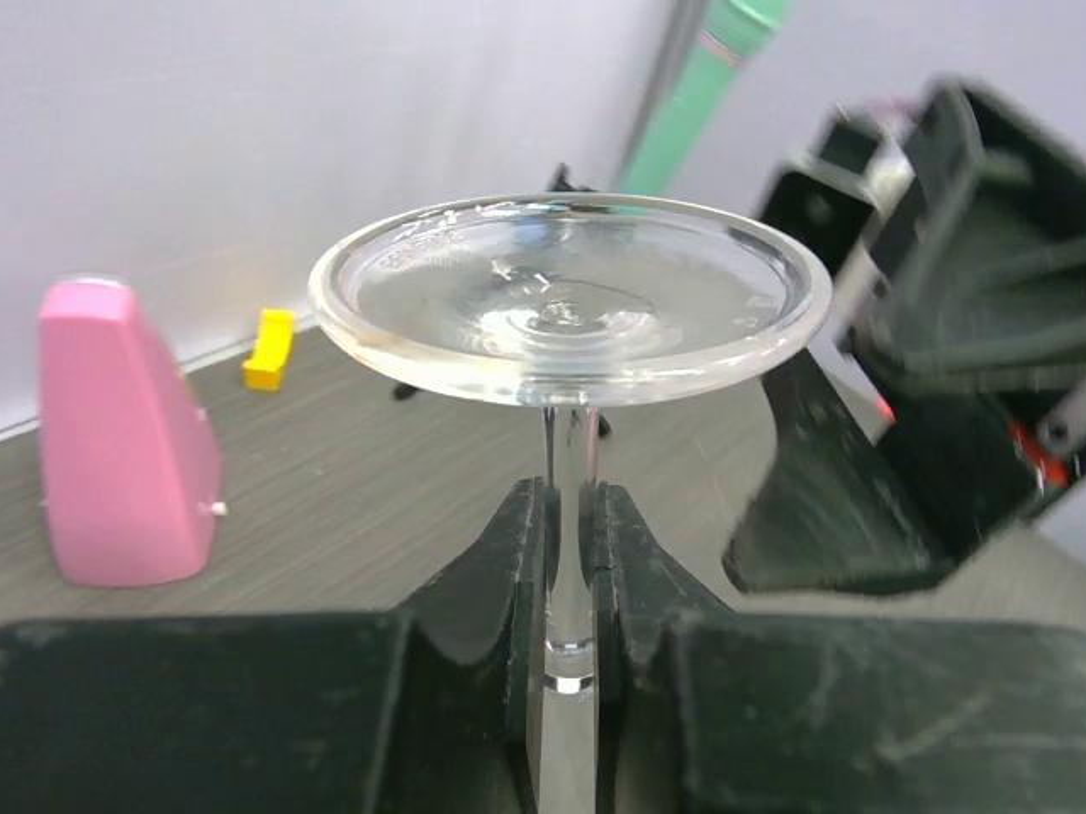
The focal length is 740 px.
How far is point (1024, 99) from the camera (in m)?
0.651
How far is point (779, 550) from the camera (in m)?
0.200
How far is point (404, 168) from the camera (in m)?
0.676
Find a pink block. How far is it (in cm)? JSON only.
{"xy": [126, 436], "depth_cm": 41.1}
